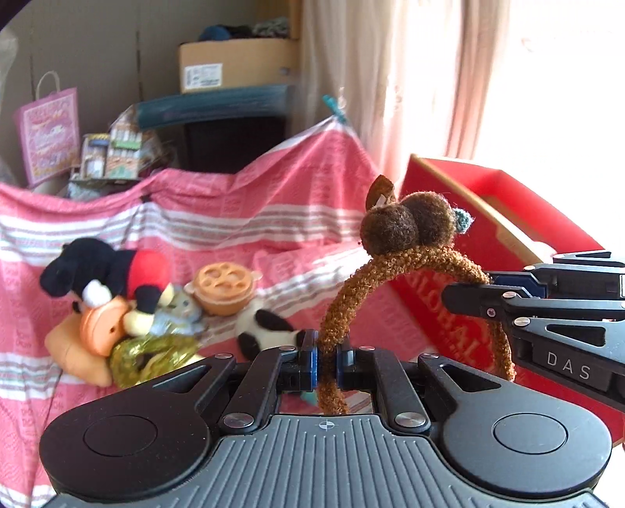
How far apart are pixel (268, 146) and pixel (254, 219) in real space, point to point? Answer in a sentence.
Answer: It's about 0.189 metres.
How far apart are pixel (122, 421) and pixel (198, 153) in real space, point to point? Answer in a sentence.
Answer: It's about 0.708 metres.
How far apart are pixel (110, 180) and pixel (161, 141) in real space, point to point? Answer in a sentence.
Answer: It's about 0.269 metres.
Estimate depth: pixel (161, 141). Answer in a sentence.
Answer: Its depth is about 0.710 metres.
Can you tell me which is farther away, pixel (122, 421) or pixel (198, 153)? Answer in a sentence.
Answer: It's pixel (198, 153).
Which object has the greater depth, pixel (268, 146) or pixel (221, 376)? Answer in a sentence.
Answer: I'd go with pixel (268, 146).
